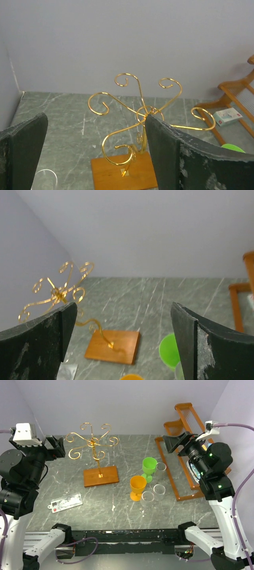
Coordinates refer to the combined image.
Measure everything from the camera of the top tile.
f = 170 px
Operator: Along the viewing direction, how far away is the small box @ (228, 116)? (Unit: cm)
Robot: 74 centimetres
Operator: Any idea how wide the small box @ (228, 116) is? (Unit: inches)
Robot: 3 inches
